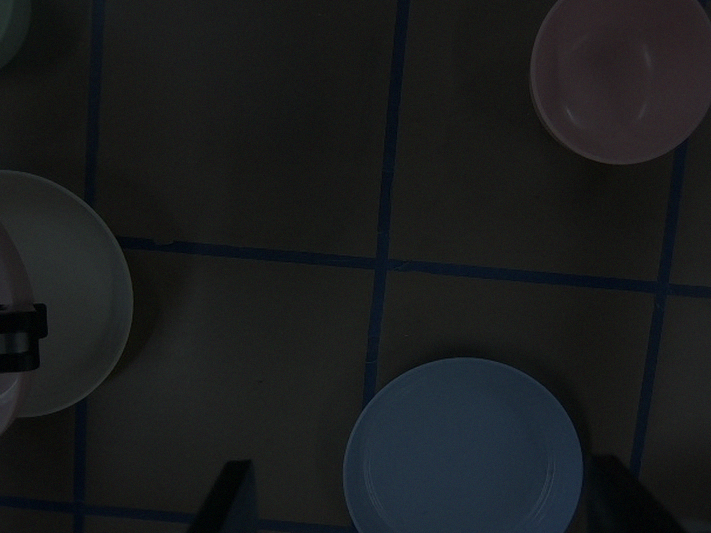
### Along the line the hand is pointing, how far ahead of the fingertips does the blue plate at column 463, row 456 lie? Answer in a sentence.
Along the gripper's pointing direction, the blue plate at column 463, row 456 lies ahead of the fingertips by 30.1 cm.

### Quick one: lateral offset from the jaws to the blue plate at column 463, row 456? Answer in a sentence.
The left/right gap between the gripper fingers and the blue plate at column 463, row 456 measures 6.2 cm to the right.

